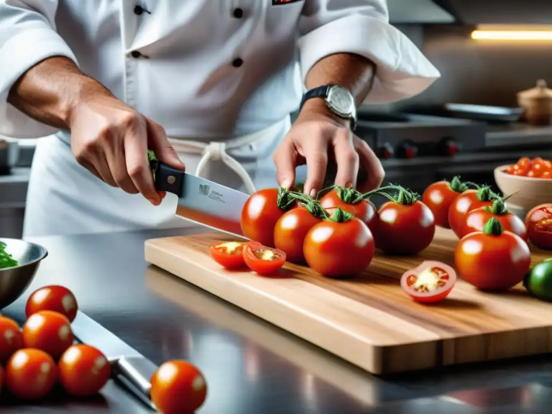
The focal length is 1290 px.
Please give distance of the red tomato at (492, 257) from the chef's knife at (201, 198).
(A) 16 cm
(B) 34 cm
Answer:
B
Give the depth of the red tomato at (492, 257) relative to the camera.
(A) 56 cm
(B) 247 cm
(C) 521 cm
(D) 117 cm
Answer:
D
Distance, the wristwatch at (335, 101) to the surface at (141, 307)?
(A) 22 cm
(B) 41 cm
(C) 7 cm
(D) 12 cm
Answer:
B
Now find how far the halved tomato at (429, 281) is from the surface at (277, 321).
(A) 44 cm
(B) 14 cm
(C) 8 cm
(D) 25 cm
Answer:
B
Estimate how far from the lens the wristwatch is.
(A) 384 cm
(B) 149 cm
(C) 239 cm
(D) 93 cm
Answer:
B
